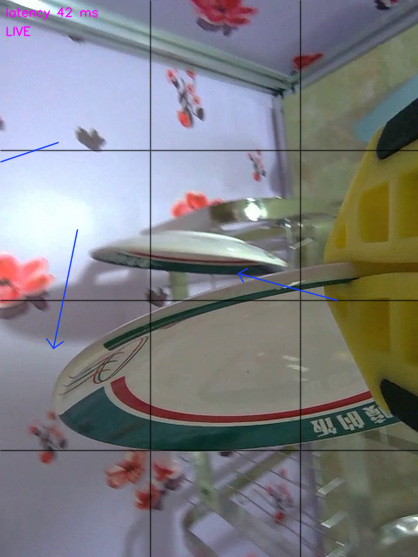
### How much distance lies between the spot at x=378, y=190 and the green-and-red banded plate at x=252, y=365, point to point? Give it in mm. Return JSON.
{"estimate_mm": 121}

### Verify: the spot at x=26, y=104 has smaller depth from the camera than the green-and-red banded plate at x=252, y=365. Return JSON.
{"estimate": false}

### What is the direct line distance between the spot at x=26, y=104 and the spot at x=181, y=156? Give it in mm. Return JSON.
{"estimate_mm": 253}

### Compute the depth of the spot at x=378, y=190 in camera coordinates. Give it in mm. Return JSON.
{"estimate_mm": 66}

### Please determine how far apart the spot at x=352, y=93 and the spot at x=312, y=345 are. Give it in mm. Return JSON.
{"estimate_mm": 593}

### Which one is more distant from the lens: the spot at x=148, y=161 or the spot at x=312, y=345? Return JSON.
{"estimate": "spot at x=148, y=161"}

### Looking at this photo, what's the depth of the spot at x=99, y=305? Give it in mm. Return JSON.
{"estimate_mm": 519}

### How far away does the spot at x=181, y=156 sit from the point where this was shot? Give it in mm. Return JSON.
{"estimate_mm": 613}

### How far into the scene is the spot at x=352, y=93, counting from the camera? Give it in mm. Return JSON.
{"estimate_mm": 596}

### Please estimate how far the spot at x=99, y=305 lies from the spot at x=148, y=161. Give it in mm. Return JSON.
{"estimate_mm": 254}

